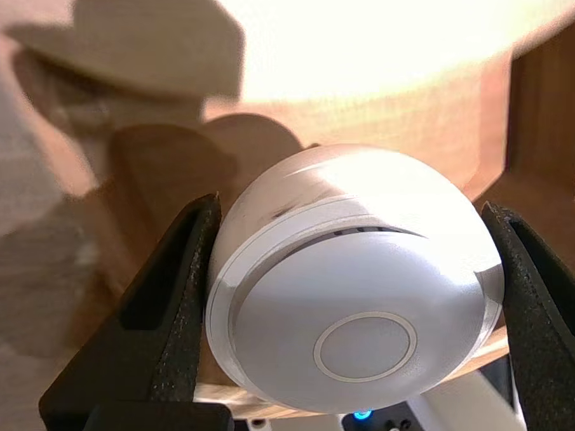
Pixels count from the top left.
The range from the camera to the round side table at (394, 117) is 26 centimetres.
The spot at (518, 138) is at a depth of 28 centimetres.
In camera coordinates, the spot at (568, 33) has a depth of 22 centimetres.
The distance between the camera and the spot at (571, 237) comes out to 22 centimetres.
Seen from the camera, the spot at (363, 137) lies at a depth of 26 centimetres.
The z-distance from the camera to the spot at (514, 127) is 28 centimetres.
